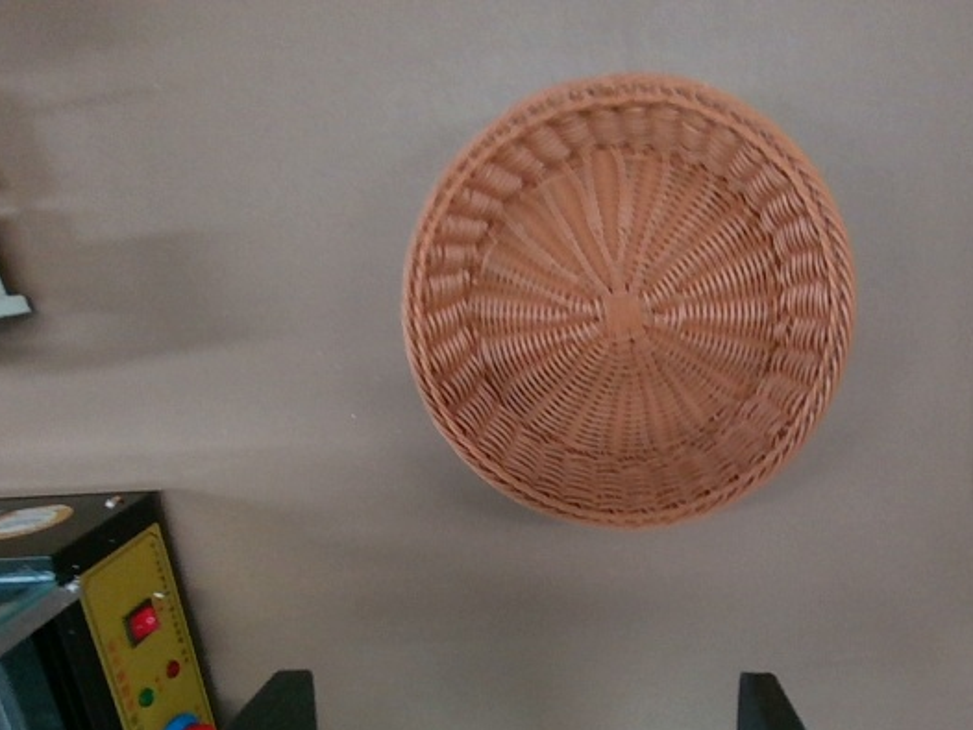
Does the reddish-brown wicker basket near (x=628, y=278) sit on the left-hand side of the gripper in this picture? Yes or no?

No.

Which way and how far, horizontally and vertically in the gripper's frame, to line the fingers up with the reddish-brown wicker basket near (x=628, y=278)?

It's 4.3 centimeters right and 11.6 centimeters up.

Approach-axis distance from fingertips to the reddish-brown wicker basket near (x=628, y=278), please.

35.8 centimeters more.

